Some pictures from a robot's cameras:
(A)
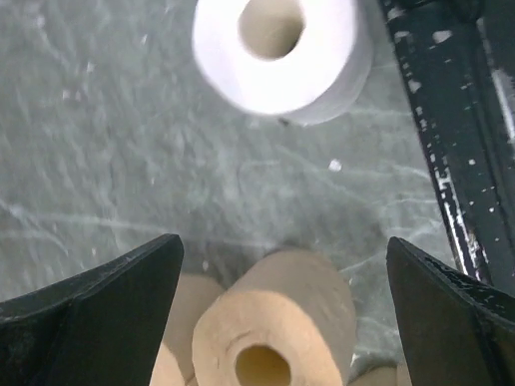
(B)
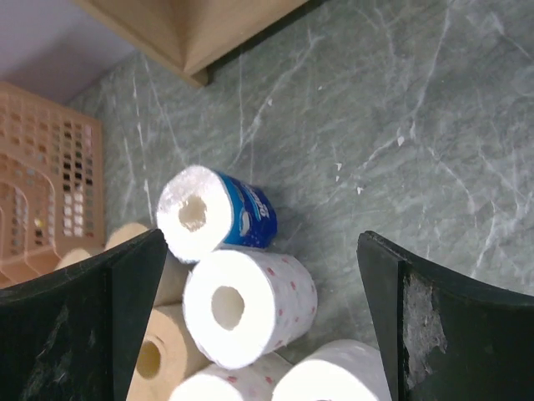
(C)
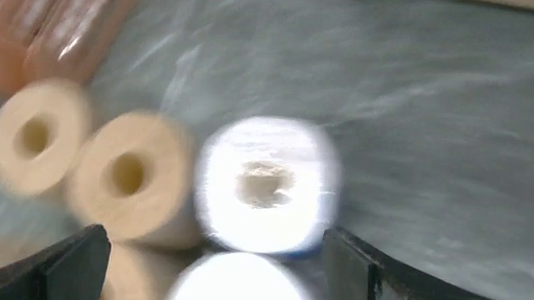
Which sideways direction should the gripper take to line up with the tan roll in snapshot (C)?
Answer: left
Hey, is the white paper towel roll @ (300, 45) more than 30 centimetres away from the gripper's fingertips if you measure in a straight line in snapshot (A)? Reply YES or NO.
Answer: NO
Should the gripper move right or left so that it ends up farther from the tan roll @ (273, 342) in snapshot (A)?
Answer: right
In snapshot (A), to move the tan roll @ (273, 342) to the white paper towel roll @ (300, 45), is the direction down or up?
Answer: up
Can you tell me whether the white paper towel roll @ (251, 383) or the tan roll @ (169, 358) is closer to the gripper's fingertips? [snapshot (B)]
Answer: the white paper towel roll
